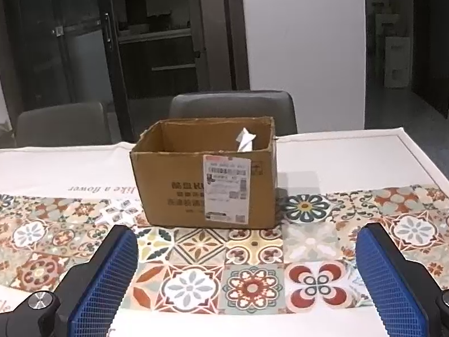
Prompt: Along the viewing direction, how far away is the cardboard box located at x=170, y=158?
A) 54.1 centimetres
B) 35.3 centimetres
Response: A

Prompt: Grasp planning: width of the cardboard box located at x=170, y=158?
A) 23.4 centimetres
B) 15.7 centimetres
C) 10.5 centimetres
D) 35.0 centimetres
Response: A

